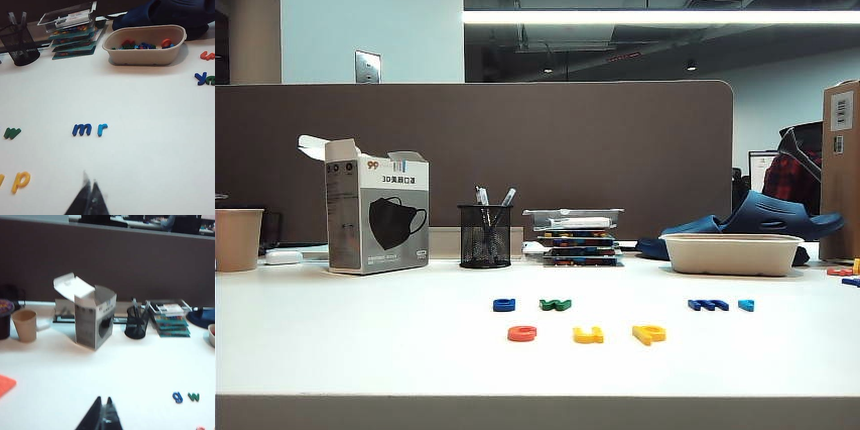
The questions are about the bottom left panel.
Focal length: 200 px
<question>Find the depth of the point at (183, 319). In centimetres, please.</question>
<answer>81.1 cm</answer>
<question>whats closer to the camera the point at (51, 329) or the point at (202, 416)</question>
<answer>The point at (202, 416)</answer>
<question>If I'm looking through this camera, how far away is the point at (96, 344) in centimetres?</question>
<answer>67.9 cm</answer>
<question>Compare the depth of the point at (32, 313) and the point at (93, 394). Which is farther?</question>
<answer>The point at (32, 313)</answer>
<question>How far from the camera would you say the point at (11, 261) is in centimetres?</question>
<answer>79.6 cm</answer>
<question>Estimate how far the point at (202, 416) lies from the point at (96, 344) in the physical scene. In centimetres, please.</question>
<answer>36.7 cm</answer>
